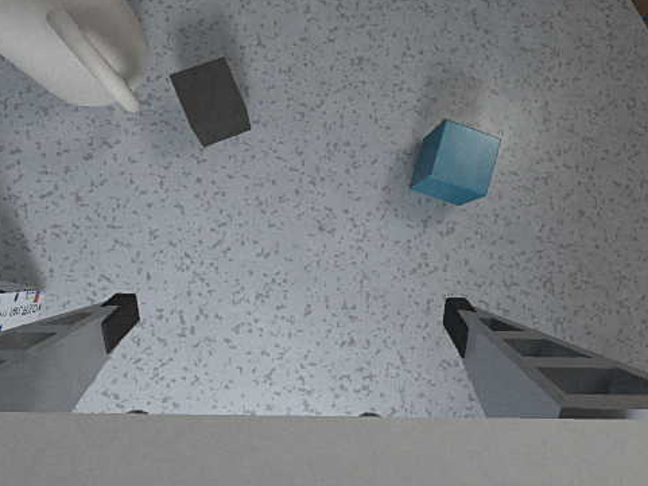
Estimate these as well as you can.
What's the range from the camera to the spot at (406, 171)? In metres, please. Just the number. 0.276
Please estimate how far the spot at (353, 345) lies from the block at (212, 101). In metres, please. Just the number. 0.185
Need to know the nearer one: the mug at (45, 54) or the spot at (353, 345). mug at (45, 54)
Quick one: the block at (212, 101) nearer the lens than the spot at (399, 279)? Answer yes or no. yes
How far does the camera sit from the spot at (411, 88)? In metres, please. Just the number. 0.281
